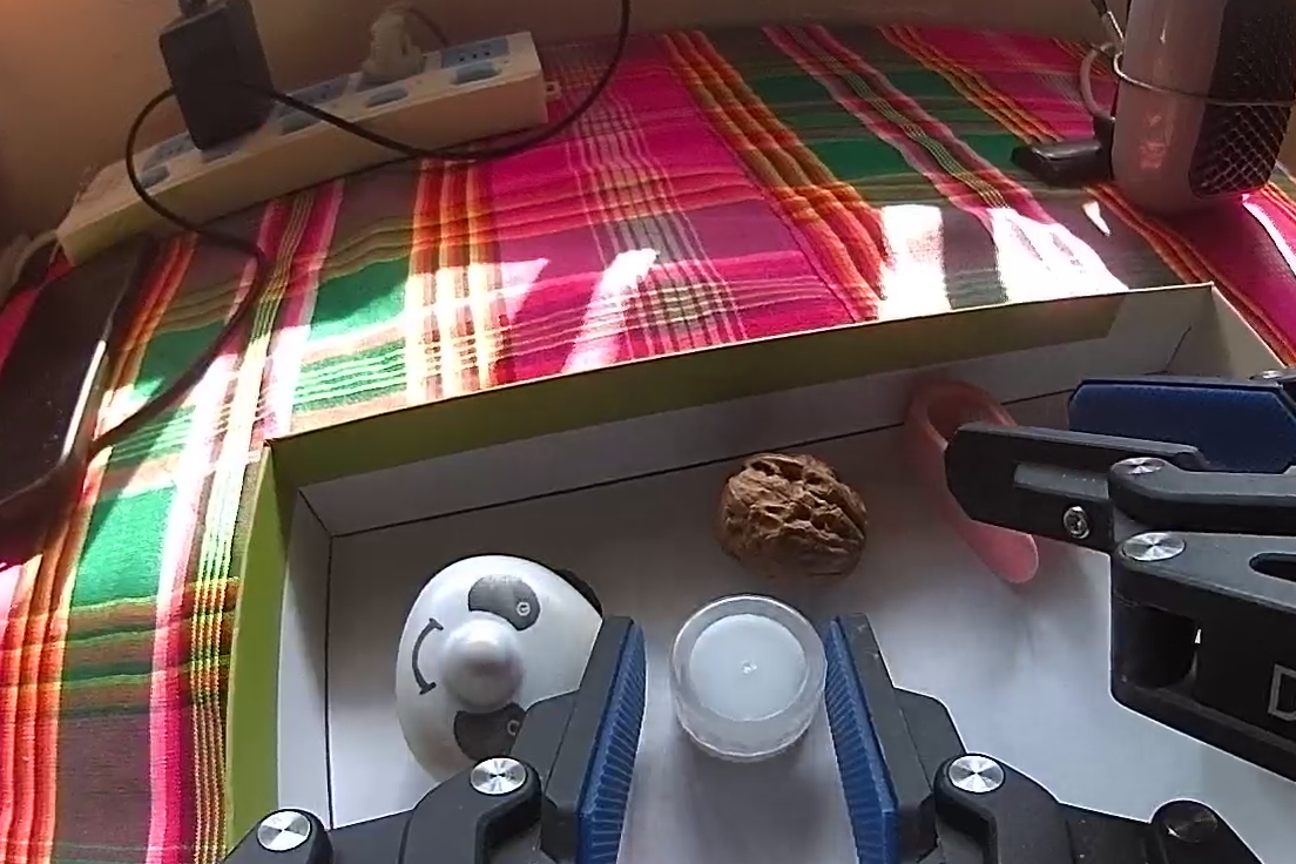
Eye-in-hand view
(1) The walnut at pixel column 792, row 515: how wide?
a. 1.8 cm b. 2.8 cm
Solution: b.
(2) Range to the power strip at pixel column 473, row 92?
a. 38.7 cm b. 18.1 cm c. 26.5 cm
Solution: c.
